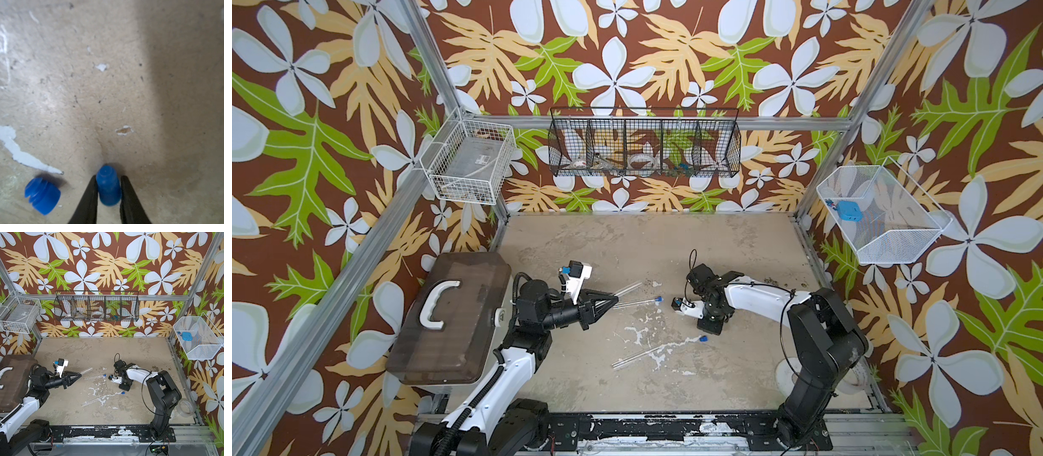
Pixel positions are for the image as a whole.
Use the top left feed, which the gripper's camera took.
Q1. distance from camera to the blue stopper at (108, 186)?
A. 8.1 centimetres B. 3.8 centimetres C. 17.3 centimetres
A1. A

